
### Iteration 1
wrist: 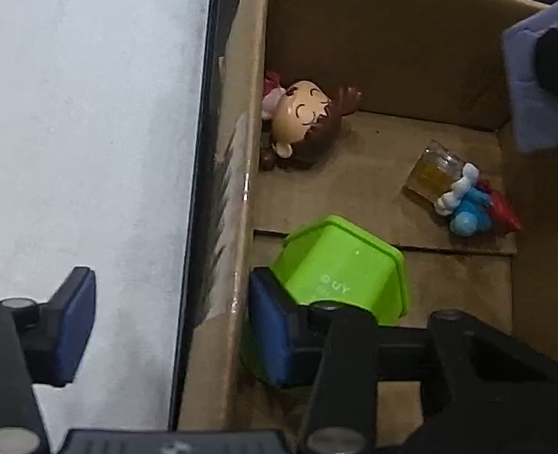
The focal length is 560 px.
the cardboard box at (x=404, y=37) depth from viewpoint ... 21 centimeters.
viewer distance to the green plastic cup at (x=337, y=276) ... 18 centimeters.
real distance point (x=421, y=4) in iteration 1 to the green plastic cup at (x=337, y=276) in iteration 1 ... 11 centimeters.

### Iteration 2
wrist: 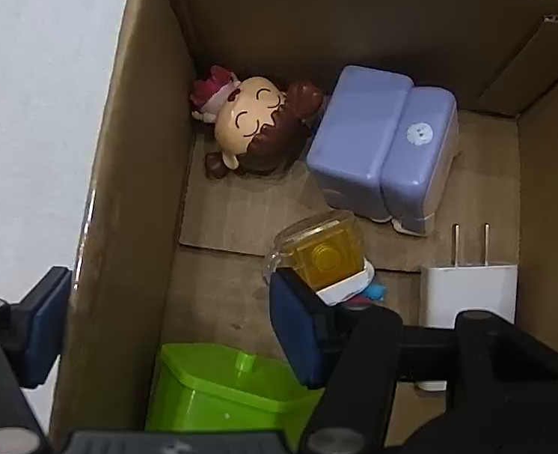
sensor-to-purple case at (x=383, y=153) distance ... 17 centimeters.
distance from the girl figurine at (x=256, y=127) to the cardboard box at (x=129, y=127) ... 6 centimeters.
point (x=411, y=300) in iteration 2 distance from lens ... 21 centimeters.
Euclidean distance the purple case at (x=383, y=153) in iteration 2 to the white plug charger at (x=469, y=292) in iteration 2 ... 6 centimeters.
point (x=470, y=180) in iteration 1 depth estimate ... 23 centimeters.
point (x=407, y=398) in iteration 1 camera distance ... 21 centimeters.
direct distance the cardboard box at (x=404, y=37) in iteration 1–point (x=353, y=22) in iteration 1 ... 2 centimeters.
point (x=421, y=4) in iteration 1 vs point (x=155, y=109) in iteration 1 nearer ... Point (x=421, y=4) in iteration 1.
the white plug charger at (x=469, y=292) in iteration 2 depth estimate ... 19 centimeters.
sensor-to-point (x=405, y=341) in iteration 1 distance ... 10 centimeters.
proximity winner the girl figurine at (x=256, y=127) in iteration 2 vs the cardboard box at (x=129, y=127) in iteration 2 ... The cardboard box.
